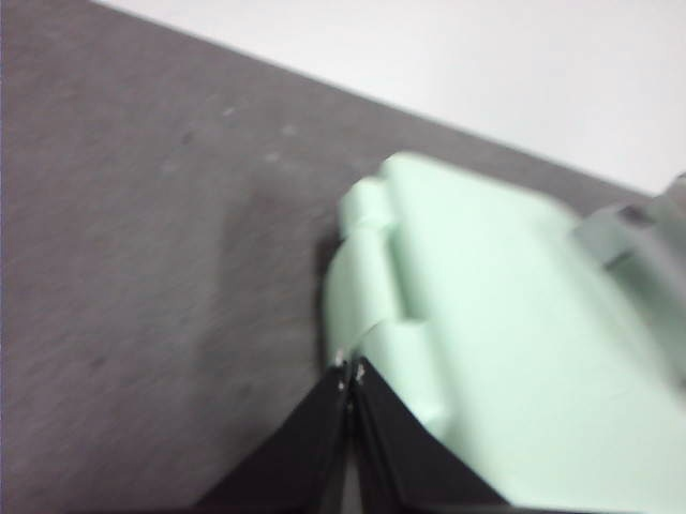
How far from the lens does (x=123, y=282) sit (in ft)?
0.924

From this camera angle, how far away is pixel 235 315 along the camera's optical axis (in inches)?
11.60

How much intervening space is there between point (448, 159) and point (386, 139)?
91 millimetres

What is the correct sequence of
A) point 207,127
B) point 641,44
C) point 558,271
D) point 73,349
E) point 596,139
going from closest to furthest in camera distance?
point 73,349
point 558,271
point 207,127
point 641,44
point 596,139

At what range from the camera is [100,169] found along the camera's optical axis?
0.351m

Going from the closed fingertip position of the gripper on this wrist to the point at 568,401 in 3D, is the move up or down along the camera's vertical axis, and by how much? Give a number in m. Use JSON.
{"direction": "down", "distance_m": 0.031}

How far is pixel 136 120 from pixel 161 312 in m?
0.222

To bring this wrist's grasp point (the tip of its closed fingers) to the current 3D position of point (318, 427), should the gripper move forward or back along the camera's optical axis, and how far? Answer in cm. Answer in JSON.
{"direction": "back", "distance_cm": 3.6}

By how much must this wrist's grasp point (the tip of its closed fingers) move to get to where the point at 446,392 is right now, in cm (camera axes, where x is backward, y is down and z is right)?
(-7.1, 2.4, 3.7)

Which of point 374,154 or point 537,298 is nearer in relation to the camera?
point 537,298

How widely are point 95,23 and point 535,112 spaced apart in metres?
0.598

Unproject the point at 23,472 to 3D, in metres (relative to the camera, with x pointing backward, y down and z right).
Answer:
(-0.192, 0.085, -0.130)

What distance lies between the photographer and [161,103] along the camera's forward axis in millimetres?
461

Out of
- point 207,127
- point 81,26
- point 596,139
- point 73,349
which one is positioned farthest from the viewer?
point 596,139

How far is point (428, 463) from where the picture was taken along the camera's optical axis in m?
0.076

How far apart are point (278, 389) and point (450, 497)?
8.23 inches

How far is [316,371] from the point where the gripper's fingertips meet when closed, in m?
0.168

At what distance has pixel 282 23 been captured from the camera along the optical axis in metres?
0.620

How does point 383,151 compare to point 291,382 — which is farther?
point 383,151

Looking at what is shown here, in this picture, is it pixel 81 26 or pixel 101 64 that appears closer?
pixel 101 64

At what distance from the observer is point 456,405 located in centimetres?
18.9

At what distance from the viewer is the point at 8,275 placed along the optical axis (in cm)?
25.6

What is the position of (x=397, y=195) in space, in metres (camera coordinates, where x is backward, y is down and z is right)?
(-0.307, -0.039, 0.029)

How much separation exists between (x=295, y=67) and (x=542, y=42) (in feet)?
1.118

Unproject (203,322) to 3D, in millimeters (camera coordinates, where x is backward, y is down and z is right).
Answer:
(-281, 38, -85)

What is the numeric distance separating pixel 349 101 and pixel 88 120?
366 mm

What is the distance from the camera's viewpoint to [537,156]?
79.5 centimetres
